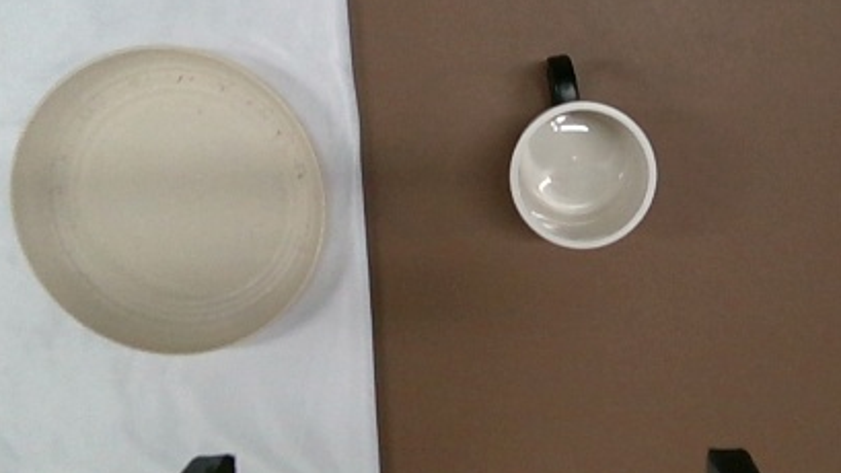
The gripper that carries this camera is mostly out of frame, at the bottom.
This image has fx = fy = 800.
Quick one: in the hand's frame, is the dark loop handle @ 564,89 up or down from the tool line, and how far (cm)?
Move the gripper 7.4 centimeters up.
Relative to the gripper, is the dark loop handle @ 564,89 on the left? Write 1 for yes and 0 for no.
0
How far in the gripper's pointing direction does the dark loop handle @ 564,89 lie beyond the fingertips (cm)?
Looks like 38.3 centimeters.
